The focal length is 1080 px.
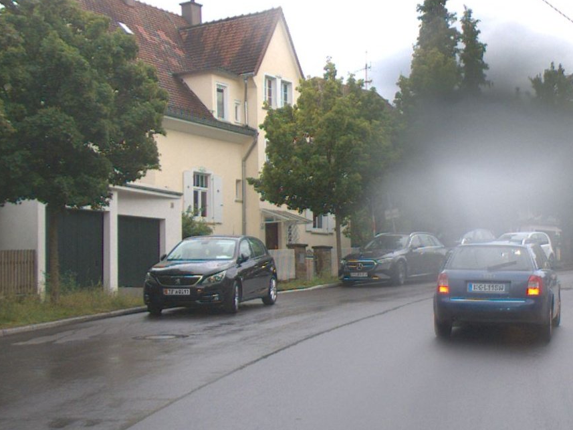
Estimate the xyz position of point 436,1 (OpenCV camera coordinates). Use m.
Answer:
(7.21, -9.82, 51.68)

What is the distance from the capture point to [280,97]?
41843mm

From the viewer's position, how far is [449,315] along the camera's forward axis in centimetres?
1485

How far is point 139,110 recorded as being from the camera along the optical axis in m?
20.9

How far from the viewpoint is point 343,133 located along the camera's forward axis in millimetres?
33641

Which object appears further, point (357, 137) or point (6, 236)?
point (357, 137)

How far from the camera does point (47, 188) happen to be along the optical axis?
20.0m

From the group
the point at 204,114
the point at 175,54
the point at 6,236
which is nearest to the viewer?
the point at 6,236

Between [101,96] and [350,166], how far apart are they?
14.2 meters

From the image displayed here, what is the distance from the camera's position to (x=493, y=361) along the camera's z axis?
14.7 metres

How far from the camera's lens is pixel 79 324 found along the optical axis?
1924 centimetres

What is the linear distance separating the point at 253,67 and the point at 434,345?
2670cm

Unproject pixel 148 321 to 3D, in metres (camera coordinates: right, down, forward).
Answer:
(-2.53, 1.88, 20.13)

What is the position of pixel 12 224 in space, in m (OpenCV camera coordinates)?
(-6.68, 0.23, 27.17)

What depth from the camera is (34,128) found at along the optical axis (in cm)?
1920

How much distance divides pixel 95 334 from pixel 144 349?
7.98ft

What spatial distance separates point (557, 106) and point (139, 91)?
3179 centimetres

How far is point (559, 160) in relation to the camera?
4761cm

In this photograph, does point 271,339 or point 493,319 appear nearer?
point 493,319

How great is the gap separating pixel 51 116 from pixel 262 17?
24.0m

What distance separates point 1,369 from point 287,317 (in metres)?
7.38

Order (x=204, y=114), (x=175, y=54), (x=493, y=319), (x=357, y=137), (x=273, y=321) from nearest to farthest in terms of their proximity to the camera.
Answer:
(x=493, y=319) < (x=273, y=321) < (x=357, y=137) < (x=204, y=114) < (x=175, y=54)
